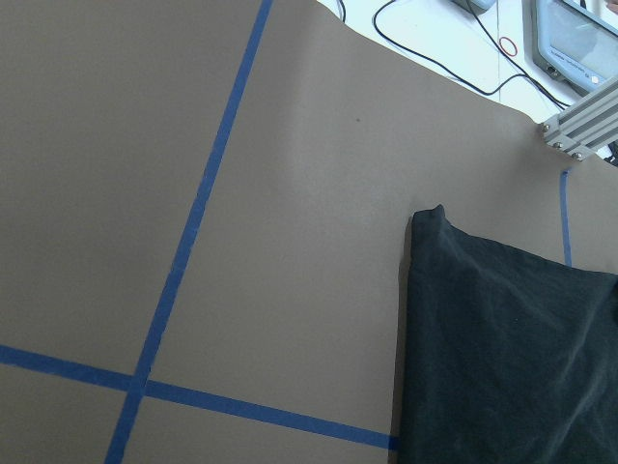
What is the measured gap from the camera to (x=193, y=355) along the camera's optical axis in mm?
309

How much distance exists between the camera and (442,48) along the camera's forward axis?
0.72 meters

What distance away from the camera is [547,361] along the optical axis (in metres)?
0.43

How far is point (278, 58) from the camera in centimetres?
43.5

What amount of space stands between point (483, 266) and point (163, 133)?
319mm

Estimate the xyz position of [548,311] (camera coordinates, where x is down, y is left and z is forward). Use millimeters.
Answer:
(79, -245, 459)

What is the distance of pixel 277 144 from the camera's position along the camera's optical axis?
40.0 cm

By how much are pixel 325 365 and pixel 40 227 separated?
0.22 meters

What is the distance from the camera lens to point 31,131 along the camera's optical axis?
320mm

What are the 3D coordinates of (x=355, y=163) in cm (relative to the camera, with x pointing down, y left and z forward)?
(-6.7, -4.4, 42.8)

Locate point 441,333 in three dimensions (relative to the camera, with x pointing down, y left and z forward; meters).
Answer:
(0.086, -0.114, 0.388)

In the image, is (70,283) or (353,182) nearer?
(70,283)

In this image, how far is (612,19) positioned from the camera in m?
1.01

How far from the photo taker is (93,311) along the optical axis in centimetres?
29.4

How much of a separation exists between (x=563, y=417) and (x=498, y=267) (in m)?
0.14

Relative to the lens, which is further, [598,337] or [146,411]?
[598,337]

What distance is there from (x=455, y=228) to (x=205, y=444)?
0.30 meters

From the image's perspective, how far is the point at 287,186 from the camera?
38.8 centimetres

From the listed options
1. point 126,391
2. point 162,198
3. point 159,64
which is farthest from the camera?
point 159,64

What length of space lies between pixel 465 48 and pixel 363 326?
0.58m

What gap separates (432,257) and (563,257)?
19.6 cm

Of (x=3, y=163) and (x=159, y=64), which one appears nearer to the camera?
(x=3, y=163)

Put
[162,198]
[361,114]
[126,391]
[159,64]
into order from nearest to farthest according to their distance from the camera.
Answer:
1. [126,391]
2. [162,198]
3. [159,64]
4. [361,114]
